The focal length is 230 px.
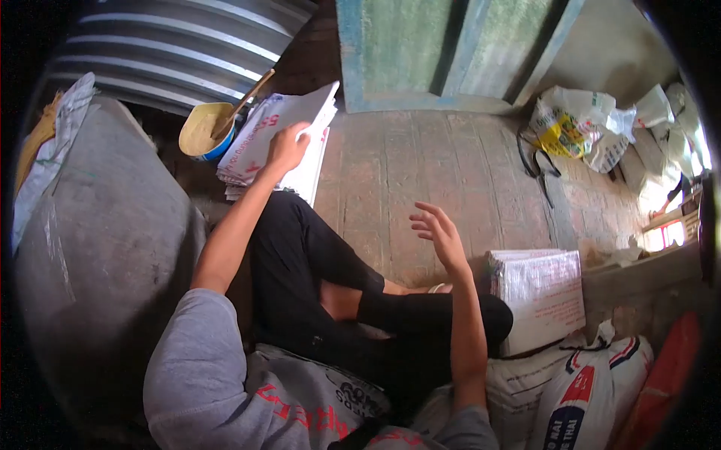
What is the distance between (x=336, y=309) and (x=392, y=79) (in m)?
0.728

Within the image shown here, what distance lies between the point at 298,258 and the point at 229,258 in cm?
16.0

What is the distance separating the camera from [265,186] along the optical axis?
0.389 metres

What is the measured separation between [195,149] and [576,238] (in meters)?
1.444

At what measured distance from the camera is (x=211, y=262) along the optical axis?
0.291 metres

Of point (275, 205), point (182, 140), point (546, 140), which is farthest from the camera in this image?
point (546, 140)

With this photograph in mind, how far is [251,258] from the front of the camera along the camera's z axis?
0.460 meters

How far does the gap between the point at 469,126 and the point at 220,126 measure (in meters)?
0.928

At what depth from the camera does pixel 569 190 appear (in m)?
0.691

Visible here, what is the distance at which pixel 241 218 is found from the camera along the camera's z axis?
349 mm

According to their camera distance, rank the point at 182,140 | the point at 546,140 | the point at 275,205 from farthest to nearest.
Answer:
the point at 546,140 → the point at 182,140 → the point at 275,205

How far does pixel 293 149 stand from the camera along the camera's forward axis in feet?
1.404

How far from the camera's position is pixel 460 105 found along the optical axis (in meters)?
0.756

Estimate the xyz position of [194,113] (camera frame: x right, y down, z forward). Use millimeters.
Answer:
(-582, -395, 548)

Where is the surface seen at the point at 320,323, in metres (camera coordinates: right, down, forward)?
(-0.096, 0.201, 0.460)

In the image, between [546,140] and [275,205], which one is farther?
[546,140]

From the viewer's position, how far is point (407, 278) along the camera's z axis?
2.106ft

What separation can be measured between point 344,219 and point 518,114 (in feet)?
2.967

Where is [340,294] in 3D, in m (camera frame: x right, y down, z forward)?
(-0.057, 0.150, 0.519)

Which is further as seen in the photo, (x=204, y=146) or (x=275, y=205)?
(x=204, y=146)

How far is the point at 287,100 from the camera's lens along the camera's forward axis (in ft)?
2.135

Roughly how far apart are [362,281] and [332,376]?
237mm

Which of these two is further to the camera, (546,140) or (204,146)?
(546,140)
